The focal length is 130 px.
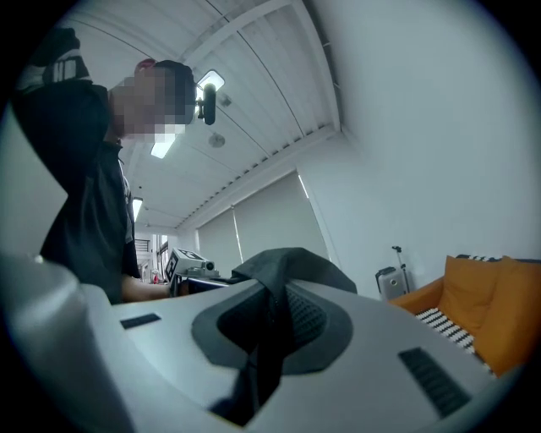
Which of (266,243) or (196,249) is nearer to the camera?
(266,243)

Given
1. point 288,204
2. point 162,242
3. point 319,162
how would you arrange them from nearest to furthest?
point 319,162, point 288,204, point 162,242

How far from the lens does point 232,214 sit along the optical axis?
2831mm

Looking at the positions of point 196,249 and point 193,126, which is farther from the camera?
point 196,249

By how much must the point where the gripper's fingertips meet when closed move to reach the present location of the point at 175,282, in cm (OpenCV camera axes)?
(-17.5, 7.4, 7.8)

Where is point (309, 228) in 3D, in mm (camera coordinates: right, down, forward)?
(551, 229, 1925)

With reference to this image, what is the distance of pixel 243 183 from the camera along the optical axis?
8.153 ft

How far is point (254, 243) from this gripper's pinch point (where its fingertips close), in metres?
2.37

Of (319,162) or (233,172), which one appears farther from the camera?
(233,172)

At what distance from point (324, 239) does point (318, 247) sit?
0.21m

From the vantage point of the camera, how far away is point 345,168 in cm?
168.1

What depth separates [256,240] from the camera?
2384 millimetres

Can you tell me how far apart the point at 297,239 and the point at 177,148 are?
2304mm

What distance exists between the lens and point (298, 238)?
1.98m

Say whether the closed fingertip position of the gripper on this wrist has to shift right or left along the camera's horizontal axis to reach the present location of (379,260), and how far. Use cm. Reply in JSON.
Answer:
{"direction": "right", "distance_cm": 130.7}

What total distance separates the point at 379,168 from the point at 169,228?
5436mm

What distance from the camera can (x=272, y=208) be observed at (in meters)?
2.33

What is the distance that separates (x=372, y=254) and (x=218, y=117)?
2595mm

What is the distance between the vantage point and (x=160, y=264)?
5.12 m

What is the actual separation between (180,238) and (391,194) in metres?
5.32

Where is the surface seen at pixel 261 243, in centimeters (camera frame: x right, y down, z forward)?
(-23.0, 55.6, 231.6)

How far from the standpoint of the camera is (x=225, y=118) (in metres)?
1.38

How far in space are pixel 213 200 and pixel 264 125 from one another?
205.1 cm

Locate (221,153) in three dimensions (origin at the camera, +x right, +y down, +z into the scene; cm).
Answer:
(-84.9, -98.4, 188.6)

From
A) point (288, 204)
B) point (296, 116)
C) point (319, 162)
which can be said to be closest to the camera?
point (296, 116)

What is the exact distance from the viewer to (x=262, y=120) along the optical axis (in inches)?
60.98

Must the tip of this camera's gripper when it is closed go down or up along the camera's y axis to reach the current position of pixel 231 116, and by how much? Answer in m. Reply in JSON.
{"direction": "up", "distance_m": 1.313}
